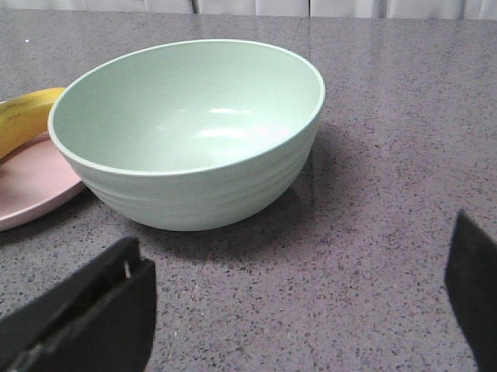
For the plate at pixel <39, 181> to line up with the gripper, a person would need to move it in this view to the right.
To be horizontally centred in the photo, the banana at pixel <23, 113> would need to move right.
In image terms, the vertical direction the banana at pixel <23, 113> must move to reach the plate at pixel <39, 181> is down.
